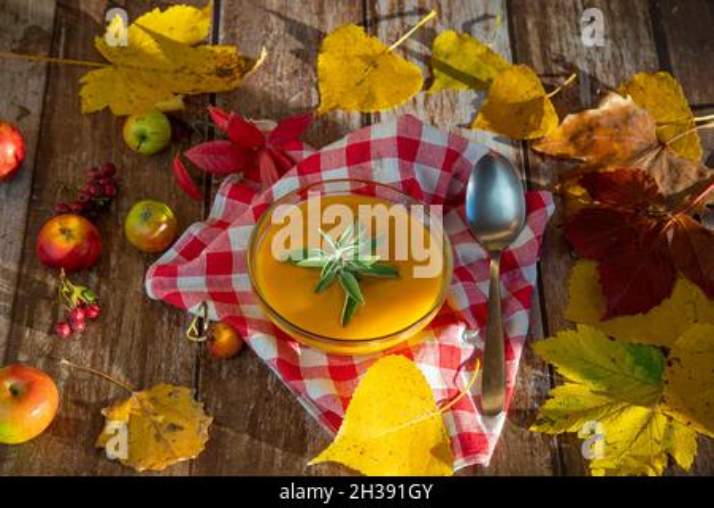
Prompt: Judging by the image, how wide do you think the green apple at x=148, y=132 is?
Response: 0.037 metres.

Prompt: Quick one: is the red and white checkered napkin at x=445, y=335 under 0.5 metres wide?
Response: Yes.

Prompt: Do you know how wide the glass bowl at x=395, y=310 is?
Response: 0.145 metres.

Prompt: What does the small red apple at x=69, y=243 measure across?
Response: 0.047 metres.

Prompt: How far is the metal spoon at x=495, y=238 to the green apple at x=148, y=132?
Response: 0.284 metres.

